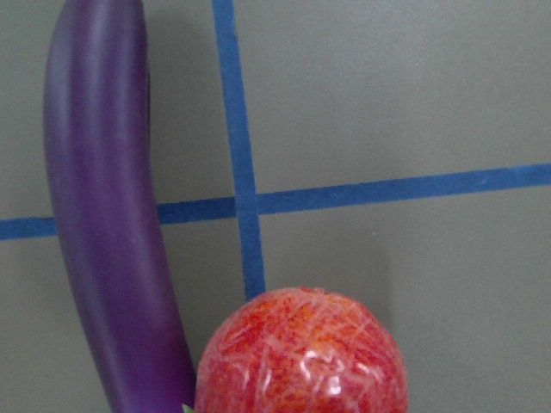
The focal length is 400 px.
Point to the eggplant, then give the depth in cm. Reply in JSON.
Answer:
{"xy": [104, 216], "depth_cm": 15.5}

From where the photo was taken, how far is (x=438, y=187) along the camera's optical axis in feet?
0.602

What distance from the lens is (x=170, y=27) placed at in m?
0.191

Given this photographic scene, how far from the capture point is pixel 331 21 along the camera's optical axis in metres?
0.187

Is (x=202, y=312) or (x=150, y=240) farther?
(x=202, y=312)

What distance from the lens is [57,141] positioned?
157 millimetres

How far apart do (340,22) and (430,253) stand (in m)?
0.116

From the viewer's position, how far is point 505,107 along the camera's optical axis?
18.2cm

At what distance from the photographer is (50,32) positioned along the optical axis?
0.637ft

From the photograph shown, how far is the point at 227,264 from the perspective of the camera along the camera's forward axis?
189 mm

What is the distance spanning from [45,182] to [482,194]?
208 millimetres

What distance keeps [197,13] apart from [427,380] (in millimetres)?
204

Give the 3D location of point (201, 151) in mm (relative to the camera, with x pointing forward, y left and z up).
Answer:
(189, 36, 26)

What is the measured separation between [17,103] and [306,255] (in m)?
0.160

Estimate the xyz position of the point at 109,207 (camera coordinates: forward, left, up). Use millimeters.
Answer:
(156, 65, -1)

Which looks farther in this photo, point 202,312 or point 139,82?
point 202,312

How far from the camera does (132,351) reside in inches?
6.15

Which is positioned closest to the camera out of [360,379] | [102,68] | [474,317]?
[360,379]
